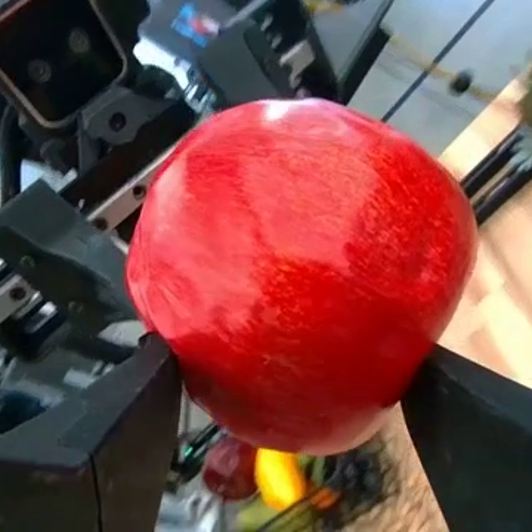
Query: How far vertically does the red apple at (303, 250) sit from the gripper's forward line, in the gripper's own frame, in inches? No need to be exact.
Result: up 1
Query: How far off is the red apple at (303, 250) from whoever took this picture, in inches? No need to be exact.
Result: 3
